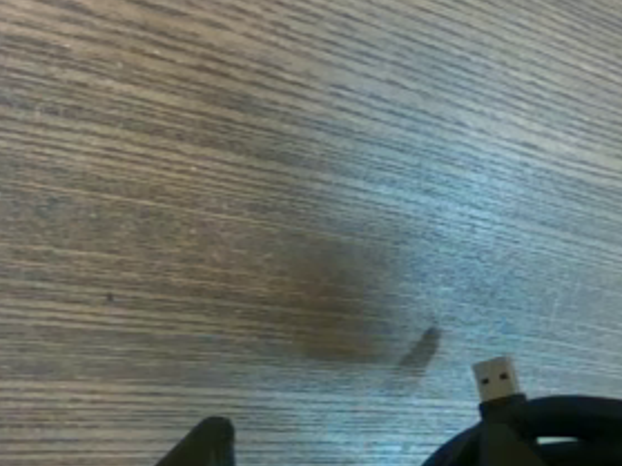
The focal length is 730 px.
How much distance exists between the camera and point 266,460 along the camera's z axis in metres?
0.21

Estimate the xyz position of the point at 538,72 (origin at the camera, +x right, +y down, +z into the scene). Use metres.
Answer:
(0.073, -0.052, 0.226)

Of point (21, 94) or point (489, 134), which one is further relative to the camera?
point (489, 134)

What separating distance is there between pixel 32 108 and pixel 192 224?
0.05m

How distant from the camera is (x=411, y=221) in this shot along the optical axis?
0.715 feet

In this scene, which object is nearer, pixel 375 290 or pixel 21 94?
pixel 21 94

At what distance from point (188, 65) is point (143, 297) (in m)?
0.06

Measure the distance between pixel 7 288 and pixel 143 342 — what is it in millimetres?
36

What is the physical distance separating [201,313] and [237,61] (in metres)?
0.07

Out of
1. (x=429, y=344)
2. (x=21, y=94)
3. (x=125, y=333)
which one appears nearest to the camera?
(x=21, y=94)

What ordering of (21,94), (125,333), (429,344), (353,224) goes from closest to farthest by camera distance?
(21,94)
(125,333)
(353,224)
(429,344)

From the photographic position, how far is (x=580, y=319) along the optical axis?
0.26 meters

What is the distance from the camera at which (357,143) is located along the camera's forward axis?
8.05 inches

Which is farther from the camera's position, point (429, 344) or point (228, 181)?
point (429, 344)

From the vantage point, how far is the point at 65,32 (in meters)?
0.17

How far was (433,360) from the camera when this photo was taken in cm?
23.3

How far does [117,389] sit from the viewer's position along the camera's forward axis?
191 mm

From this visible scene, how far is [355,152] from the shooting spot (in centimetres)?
20.5

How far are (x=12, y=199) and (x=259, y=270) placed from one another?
65 millimetres

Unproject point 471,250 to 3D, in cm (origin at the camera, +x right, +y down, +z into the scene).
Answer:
(5.2, 0.6, 23.1)

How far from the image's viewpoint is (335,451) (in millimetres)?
225

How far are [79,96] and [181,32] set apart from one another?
29 mm

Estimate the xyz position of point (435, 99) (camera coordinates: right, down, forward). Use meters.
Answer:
(0.037, -0.040, 0.212)
